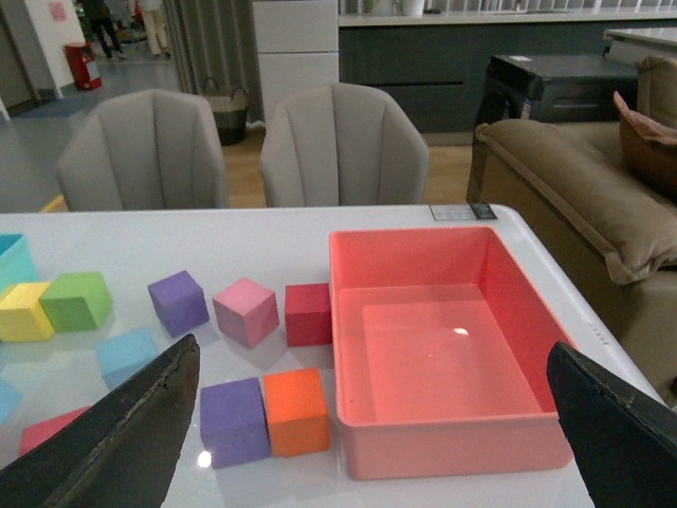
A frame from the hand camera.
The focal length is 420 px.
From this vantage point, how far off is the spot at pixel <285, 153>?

113.6 cm

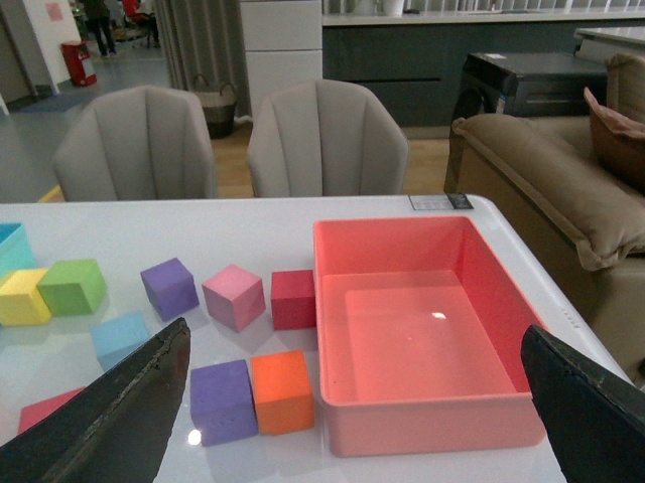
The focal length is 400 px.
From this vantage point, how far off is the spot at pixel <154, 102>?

116.5 cm

